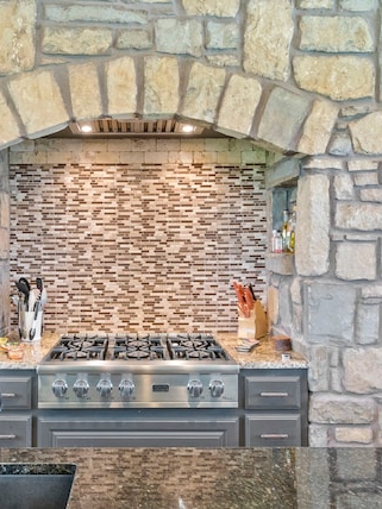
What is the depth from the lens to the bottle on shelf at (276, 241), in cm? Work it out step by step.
Edges: (276, 229), (277, 253)
Real size across the line of sight ≈ 15.3 cm
Size in pixels = sqrt((277 - 276)^2 + (253 - 229)^2) = 24 px
Focal length ≈ 480 px
Distance = focal length * real size / size in pixels = 480 * 15.3 / 24 = 306.0 cm
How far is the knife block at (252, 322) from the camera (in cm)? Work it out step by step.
Edges: (257, 300), (257, 340)
Real size across the line of sight ≈ 25.6 cm
Size in pixels = 340 - 300 = 40 px
Distance = focal length * real size / size in pixels = 480 * 25.6 / 40 = 307.2 cm
